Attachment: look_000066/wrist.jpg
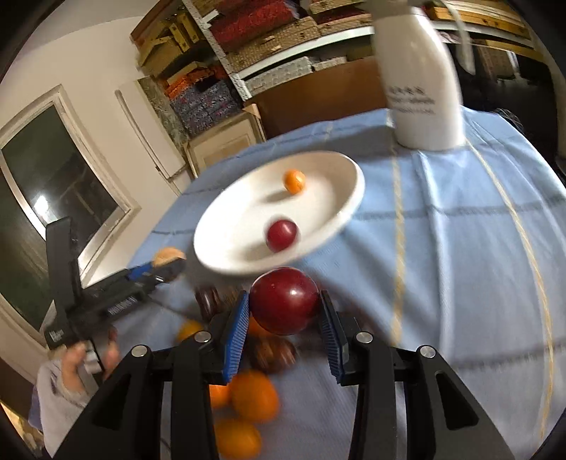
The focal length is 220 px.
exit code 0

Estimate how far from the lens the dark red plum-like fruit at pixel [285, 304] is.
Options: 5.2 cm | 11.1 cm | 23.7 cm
11.1 cm
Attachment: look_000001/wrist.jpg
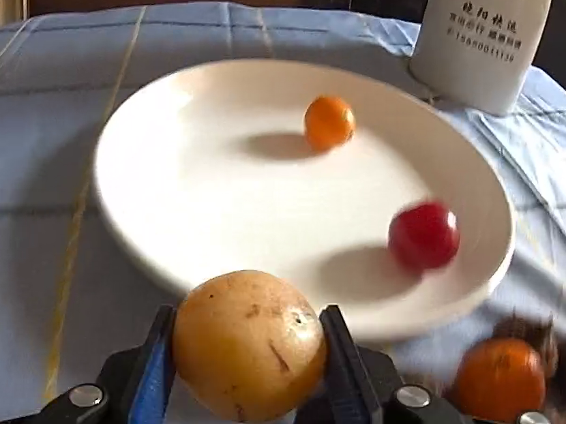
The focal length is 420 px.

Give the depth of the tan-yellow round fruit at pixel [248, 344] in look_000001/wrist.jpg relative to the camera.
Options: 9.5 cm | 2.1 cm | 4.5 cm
9.5 cm
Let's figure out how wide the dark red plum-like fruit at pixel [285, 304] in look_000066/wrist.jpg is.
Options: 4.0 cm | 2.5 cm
4.0 cm
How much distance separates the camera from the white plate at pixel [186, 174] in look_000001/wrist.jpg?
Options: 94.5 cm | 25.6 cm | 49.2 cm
25.6 cm
